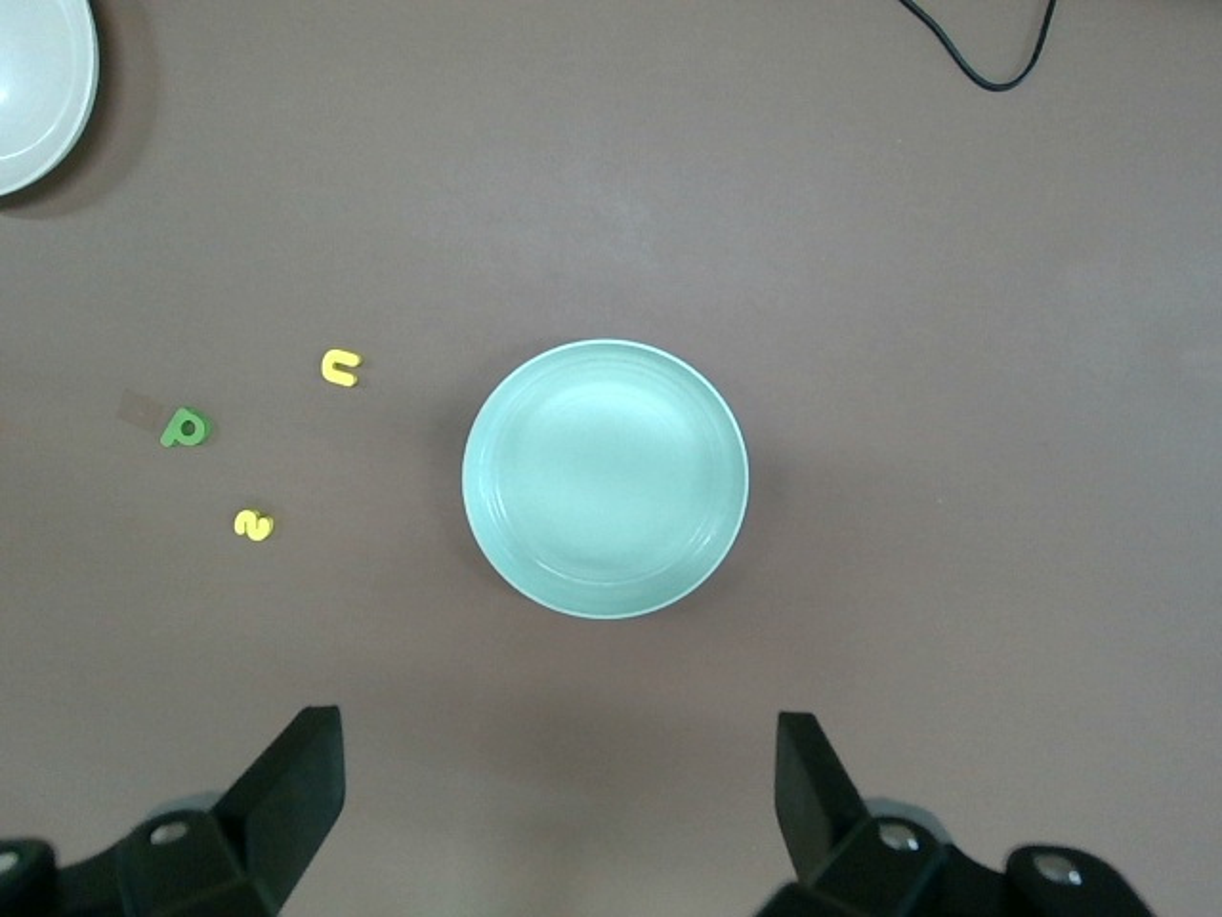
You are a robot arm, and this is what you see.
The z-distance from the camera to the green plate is 53 centimetres.
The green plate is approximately 20 centimetres in width.
